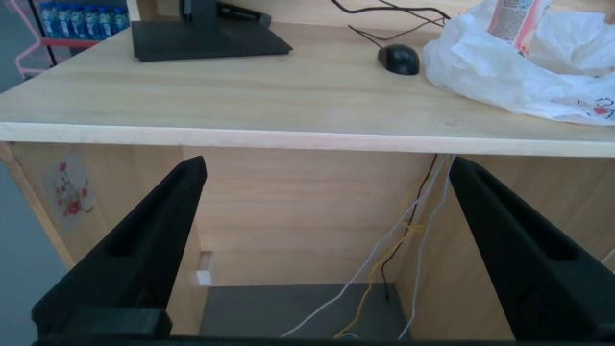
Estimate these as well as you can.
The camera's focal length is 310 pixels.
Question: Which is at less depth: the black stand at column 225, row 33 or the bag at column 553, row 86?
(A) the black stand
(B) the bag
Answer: (B)

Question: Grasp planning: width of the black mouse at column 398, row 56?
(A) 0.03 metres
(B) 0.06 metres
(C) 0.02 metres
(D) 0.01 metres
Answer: (B)

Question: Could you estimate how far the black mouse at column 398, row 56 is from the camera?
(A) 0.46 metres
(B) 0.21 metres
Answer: (A)

